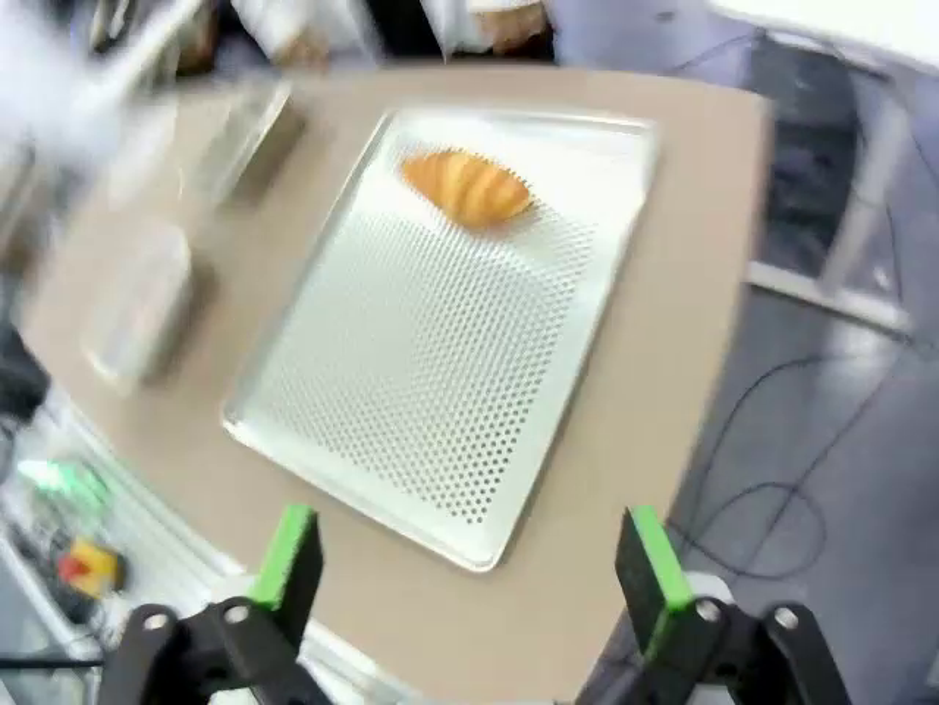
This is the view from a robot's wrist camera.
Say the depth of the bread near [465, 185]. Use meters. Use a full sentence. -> The camera is separated from the bread near [465, 185] by 0.441 meters.
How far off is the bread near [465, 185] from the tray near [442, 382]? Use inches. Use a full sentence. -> The 3D distance between the tray near [442, 382] and the bread near [465, 185] comes to 6.7 inches.
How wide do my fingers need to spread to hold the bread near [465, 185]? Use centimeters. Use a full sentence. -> The real-world width of the bread near [465, 185] is close to 6.3 centimeters.
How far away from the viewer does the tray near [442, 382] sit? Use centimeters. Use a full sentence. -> The camera is separated from the tray near [442, 382] by 43.5 centimeters.
